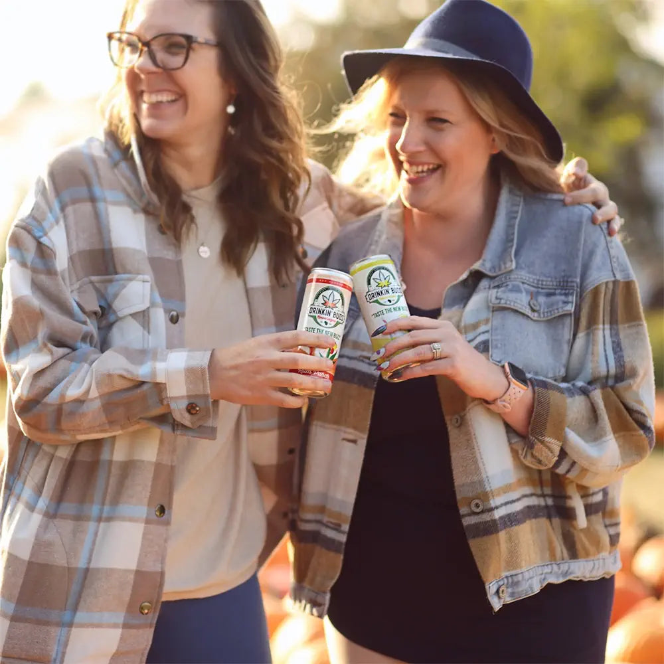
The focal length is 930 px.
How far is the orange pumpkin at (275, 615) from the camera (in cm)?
421.9
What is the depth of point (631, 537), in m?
4.922
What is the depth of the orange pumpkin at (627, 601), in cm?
425.4
